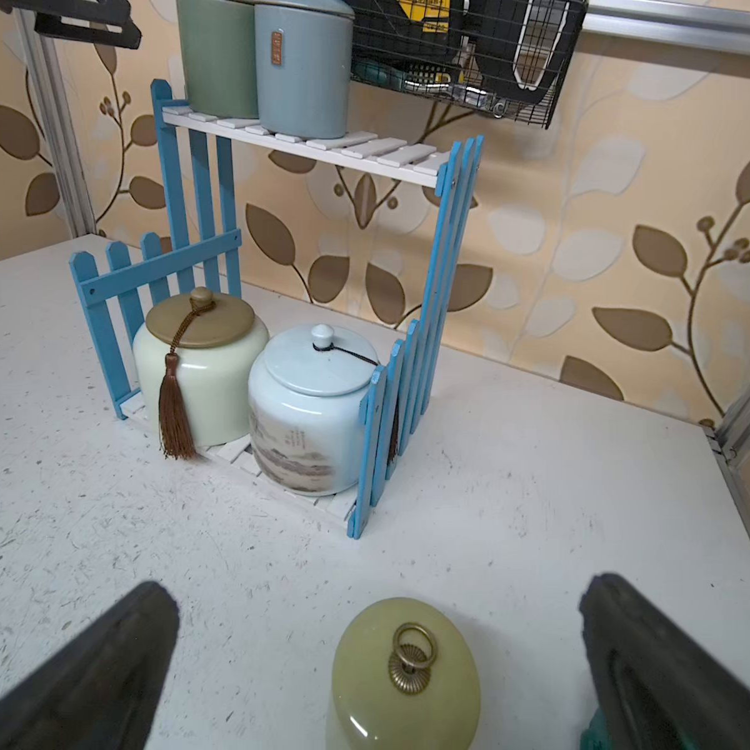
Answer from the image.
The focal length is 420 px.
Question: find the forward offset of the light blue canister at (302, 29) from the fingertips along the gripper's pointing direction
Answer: 32.3 centimetres

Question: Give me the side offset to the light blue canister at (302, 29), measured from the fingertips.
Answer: Left 5.6 centimetres

